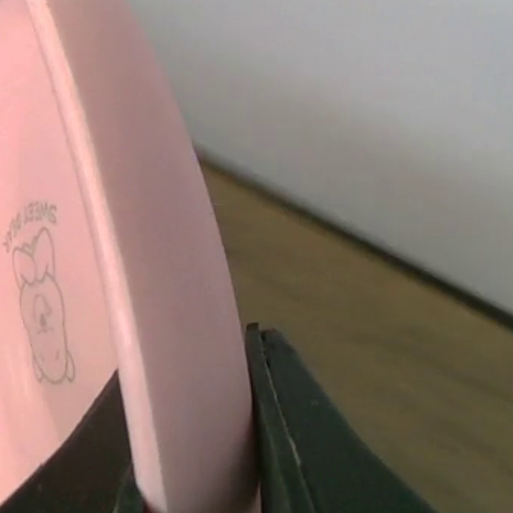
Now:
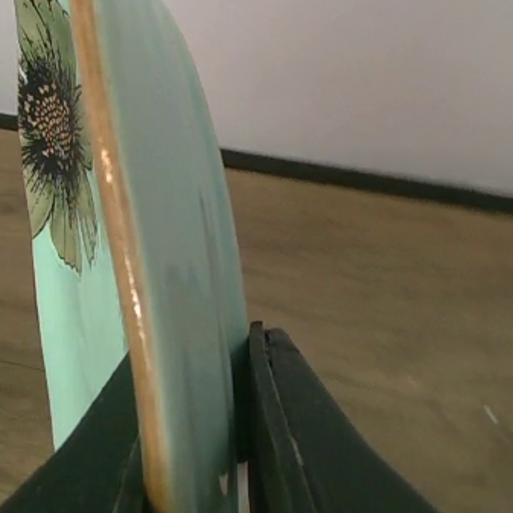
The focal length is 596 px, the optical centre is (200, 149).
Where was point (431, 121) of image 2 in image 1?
out of view
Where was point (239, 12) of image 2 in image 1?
out of view
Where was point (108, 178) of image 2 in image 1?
moved
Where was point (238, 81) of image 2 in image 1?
[485, 217]
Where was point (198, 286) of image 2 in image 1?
moved
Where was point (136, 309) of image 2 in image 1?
moved
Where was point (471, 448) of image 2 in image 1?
out of view
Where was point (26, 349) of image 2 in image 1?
hidden
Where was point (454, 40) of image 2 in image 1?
out of view
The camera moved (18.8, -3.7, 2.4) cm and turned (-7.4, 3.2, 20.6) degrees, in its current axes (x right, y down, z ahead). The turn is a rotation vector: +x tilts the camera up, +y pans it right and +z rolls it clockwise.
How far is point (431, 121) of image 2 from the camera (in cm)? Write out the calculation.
Match in image 1: out of view, so can't triangulate
Depth by eye ~ 49.2 cm
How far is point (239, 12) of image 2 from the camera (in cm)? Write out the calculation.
Match in image 1: out of view, so can't triangulate
Depth by eye ~ 47.1 cm
